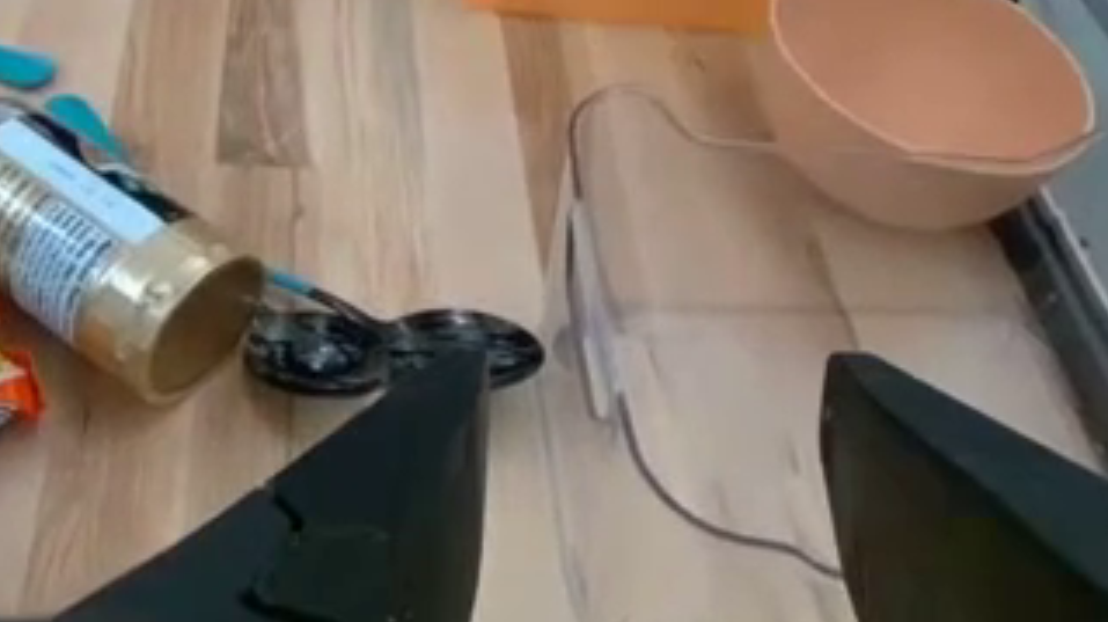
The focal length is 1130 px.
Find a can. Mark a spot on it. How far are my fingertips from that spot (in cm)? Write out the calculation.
Where the fingertips would meet: pixel (664, 397), depth ≈ 10.9 cm
Can: pixel (109, 262), depth ≈ 35.7 cm
Ahead = object depth − fingertip depth = 35.7 − 10.9 = 24.8 cm
Right of the fingertips ≈ -15.1 cm
Down from the fingertips ≈ 0.0 cm
Straight-line distance = √(ahead² + right² + down²) = √(24.8² + (-15.1)² + 0.0²) = 29.0 cm
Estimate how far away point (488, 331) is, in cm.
40.9
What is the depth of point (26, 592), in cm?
33.3
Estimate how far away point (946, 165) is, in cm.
44.8
